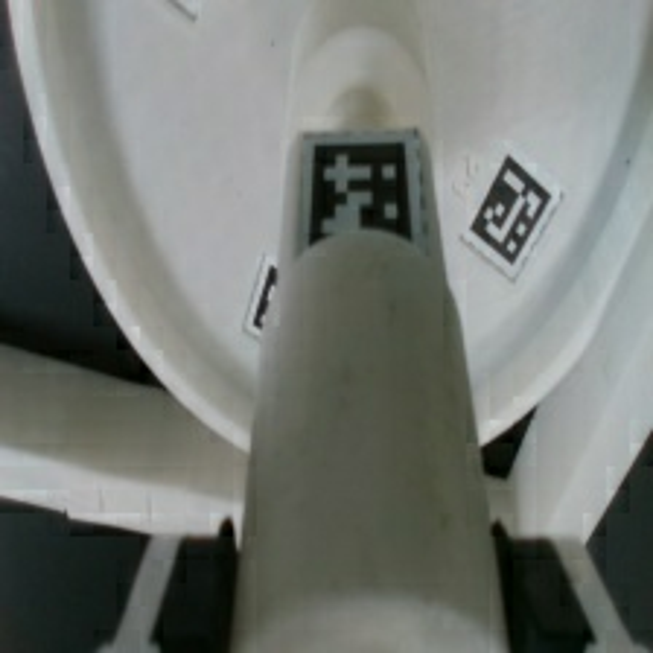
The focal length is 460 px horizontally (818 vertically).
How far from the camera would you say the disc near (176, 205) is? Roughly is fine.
approx. 0.17 metres
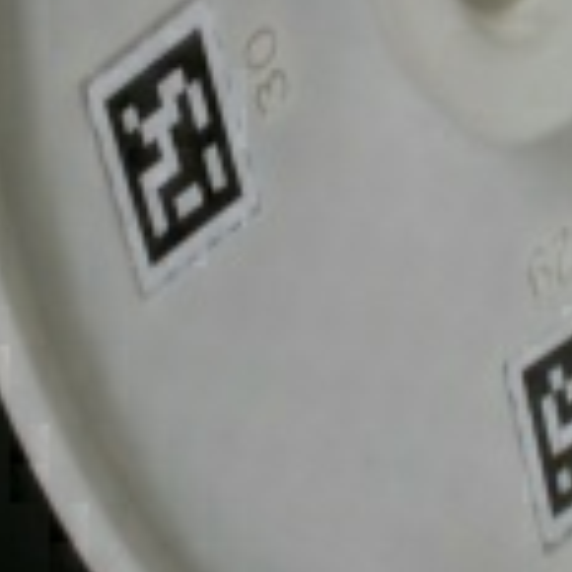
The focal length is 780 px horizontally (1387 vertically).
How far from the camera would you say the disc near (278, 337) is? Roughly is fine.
approx. 0.15 metres
